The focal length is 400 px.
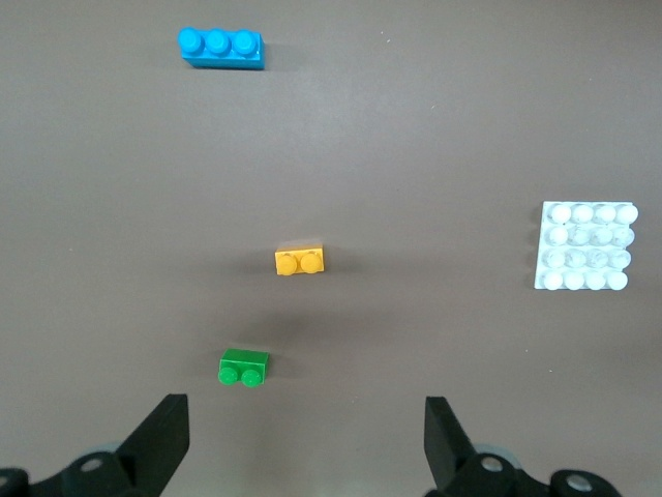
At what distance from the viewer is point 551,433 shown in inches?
24.98

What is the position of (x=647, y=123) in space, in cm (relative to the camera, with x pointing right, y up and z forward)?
(43.0, 17.8, 54.7)

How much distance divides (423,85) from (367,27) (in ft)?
0.337

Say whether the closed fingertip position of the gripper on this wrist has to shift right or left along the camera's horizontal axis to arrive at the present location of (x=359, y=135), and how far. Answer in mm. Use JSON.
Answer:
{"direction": "right", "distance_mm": 44}

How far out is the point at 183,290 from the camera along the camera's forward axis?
22.43 inches

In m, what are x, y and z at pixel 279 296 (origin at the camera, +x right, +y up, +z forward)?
(-0.078, -0.063, 0.576)

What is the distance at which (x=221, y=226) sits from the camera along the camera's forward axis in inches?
21.81

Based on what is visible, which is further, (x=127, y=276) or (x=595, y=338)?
(x=595, y=338)

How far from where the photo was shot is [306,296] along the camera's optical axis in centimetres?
57.7

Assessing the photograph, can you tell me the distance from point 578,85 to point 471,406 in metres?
0.486

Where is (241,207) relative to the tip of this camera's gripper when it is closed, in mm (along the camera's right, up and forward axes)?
(-117, 124, 386)

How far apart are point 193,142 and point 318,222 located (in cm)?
19.6

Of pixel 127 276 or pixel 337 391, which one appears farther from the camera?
pixel 337 391

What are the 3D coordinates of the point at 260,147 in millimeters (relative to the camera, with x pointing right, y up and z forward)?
(-99, 141, 536)

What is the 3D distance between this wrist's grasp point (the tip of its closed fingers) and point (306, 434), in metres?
0.507

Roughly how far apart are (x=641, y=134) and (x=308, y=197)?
469 millimetres

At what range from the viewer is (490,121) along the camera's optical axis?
53.9 centimetres

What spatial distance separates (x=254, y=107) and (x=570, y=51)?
16.66 inches

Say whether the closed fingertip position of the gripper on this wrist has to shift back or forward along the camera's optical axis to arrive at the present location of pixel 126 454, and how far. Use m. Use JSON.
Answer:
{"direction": "back", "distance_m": 0.049}

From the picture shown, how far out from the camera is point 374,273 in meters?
0.574

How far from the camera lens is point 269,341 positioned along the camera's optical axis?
589 mm

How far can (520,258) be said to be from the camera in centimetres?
57.9

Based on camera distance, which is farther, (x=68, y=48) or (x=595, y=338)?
(x=595, y=338)

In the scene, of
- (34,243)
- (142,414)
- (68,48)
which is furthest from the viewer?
(142,414)

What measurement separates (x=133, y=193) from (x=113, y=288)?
140mm

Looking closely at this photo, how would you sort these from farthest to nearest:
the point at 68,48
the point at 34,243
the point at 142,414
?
the point at 142,414, the point at 34,243, the point at 68,48

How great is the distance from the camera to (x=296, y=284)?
57.3 centimetres
